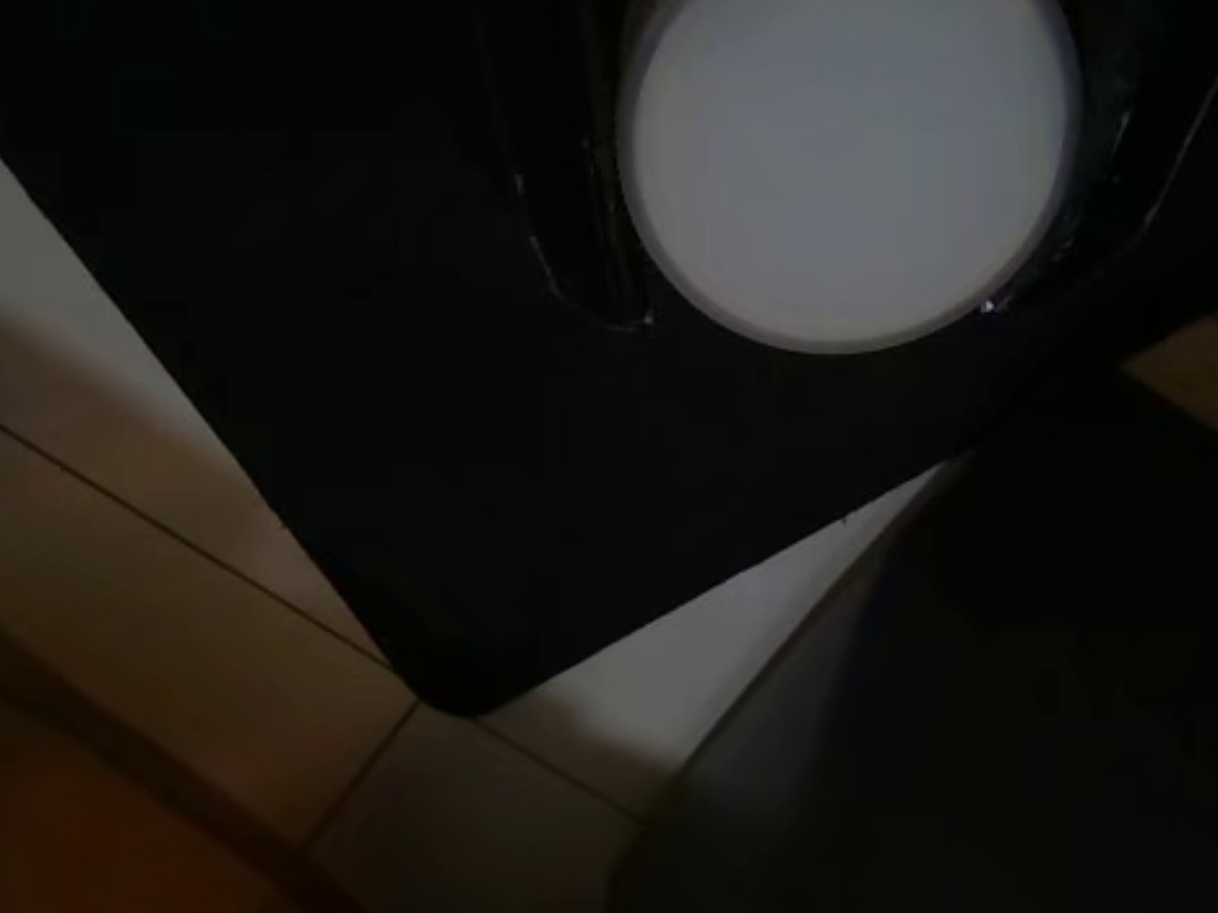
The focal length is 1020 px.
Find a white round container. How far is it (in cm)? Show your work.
Pixel: (849, 123)
Endpoints: (620, 76), (1078, 76)
Apparent size = 1078 - 620 = 458 px
True size ~ 3.6 cm
Distance = focal length * true size / apparent size = 1020 * 3.6 / 458 = 8.0 cm
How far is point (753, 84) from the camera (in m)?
0.075
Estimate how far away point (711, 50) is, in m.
0.077
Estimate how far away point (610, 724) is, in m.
0.810
